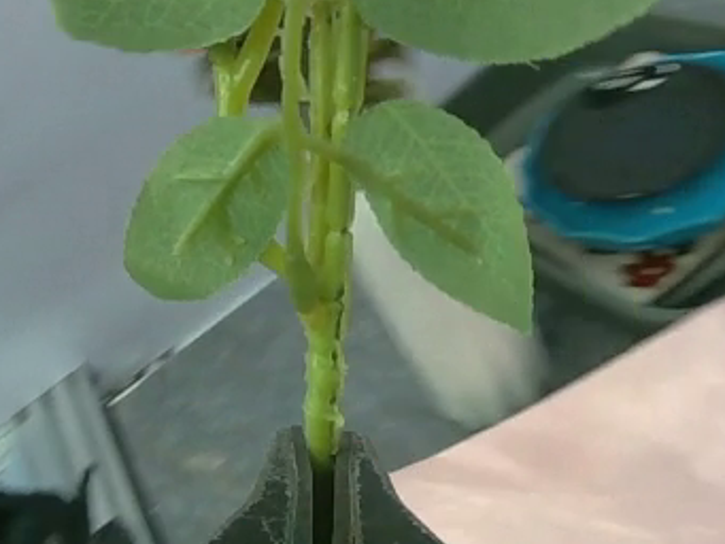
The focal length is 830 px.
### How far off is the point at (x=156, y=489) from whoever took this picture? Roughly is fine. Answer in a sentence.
From where the picture was taken, the point at (x=156, y=489) is about 26 in away.

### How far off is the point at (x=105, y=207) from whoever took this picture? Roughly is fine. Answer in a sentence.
From where the picture was taken, the point at (x=105, y=207) is about 29 in away.

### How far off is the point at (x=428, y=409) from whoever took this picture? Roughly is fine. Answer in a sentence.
From where the picture was taken, the point at (x=428, y=409) is about 23 in away.

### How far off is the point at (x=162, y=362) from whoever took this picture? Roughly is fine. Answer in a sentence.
From where the picture was taken, the point at (x=162, y=362) is about 30 in away.

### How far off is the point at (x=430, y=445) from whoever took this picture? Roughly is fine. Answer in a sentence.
From where the picture was taken, the point at (x=430, y=445) is about 23 in away.

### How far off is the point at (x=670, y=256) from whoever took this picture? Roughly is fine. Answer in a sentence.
From where the picture was taken, the point at (x=670, y=256) is about 22 in away.

